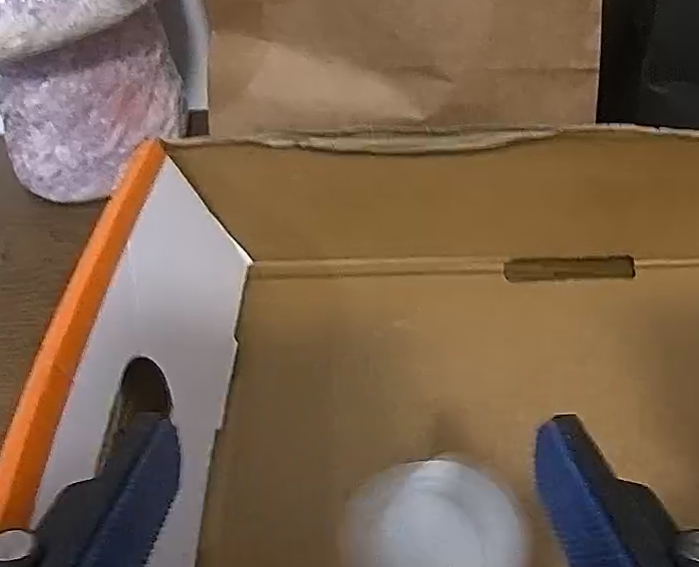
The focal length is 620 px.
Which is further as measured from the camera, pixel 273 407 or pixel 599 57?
pixel 599 57

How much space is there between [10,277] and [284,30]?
18.2cm

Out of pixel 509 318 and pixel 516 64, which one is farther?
pixel 516 64

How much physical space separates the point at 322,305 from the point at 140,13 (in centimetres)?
17.1

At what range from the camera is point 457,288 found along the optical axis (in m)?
0.244

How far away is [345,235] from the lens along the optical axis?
242 millimetres

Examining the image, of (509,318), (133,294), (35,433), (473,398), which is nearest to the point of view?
(35,433)

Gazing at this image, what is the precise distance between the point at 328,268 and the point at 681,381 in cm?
14.6

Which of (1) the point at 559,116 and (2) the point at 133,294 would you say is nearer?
(2) the point at 133,294

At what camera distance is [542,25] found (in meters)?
0.262

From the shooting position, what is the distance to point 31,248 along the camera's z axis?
282 millimetres

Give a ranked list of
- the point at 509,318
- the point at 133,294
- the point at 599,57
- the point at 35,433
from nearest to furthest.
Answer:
the point at 35,433
the point at 133,294
the point at 509,318
the point at 599,57

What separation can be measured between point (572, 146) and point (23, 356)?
0.761ft

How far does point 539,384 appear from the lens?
20.9cm

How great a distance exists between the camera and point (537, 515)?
175 mm

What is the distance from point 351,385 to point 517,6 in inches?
7.26

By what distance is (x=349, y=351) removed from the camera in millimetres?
225

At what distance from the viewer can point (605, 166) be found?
0.697 feet

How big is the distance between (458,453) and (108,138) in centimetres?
21.9

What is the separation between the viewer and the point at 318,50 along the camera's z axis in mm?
291

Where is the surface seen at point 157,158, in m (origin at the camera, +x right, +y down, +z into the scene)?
(-0.067, -0.043, 0.205)

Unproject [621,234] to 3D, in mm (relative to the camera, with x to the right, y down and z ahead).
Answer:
(111, -19, 236)

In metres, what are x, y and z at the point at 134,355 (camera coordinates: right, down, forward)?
(-0.062, 0.021, 0.170)
